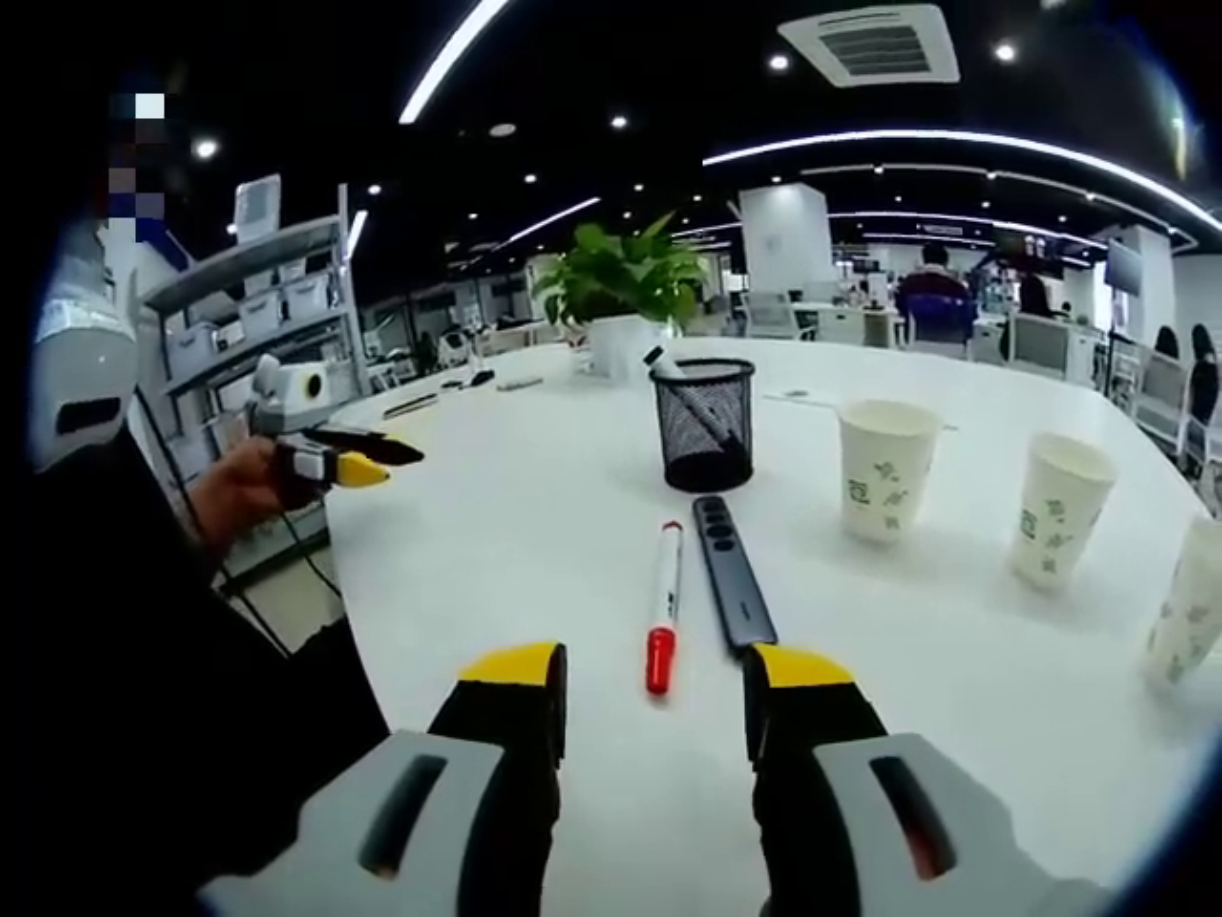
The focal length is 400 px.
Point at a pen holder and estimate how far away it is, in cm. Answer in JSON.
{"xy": [701, 405], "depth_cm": 30.6}
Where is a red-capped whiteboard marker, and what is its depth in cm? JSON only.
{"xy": [663, 635], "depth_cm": 18.1}
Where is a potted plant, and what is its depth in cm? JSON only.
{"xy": [621, 287], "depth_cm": 71.2}
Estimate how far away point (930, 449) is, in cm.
19.6
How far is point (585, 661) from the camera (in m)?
0.188
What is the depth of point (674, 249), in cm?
74.9
